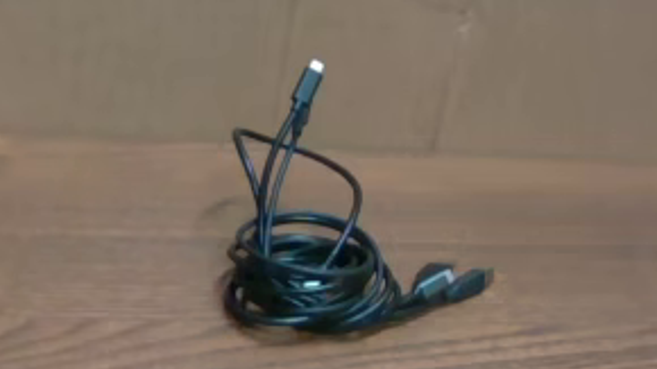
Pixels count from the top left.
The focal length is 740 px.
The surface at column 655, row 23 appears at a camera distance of 69.0 centimeters.
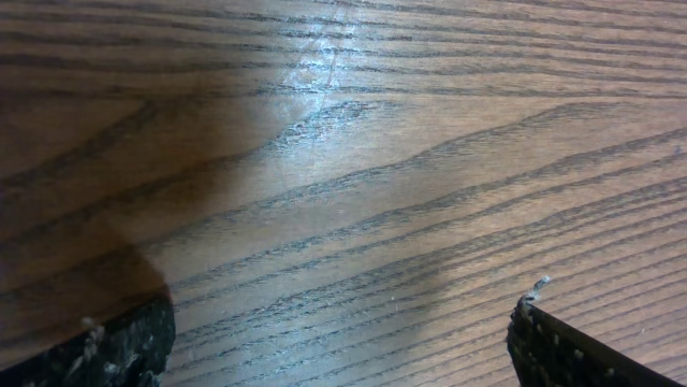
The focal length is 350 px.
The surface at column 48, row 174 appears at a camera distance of 8.1 centimeters.
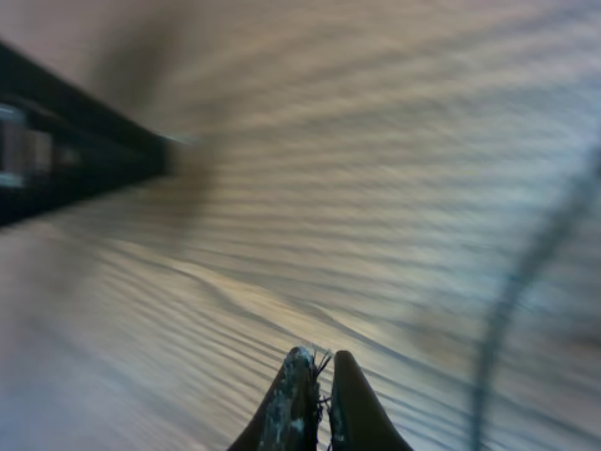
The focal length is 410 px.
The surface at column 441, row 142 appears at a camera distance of 14.4 centimeters.
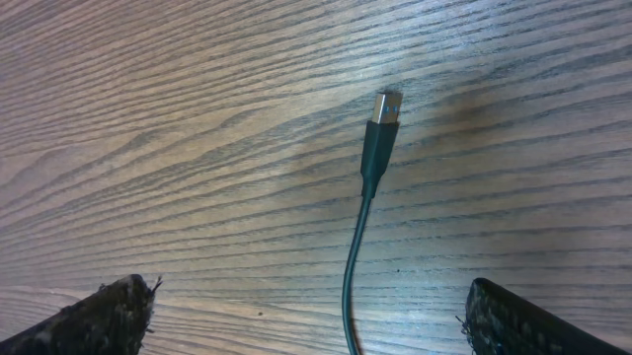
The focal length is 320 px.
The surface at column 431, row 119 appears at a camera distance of 14.1 centimeters.
